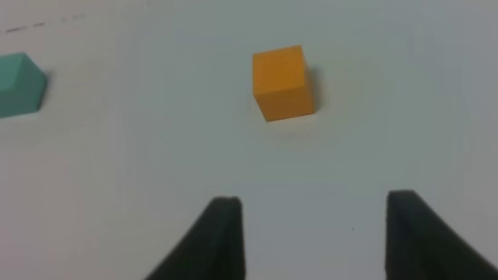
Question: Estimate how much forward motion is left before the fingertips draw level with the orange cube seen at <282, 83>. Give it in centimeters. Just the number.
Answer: 28.0

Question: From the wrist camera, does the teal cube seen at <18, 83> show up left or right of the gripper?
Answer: left

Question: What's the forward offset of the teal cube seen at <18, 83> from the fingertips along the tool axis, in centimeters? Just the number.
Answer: 35.1

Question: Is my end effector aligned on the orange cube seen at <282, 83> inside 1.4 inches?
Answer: Nope

